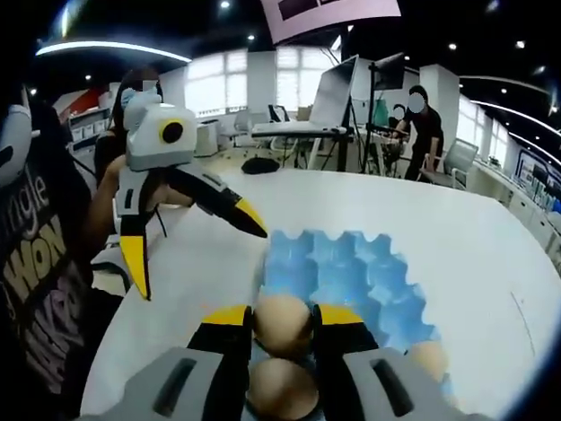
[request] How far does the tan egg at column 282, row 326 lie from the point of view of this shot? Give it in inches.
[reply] Close to 3.6 inches.
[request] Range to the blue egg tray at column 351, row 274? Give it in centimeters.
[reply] Its depth is about 16.6 centimeters.
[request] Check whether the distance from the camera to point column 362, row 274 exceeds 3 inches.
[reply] yes
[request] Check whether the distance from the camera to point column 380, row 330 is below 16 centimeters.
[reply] yes
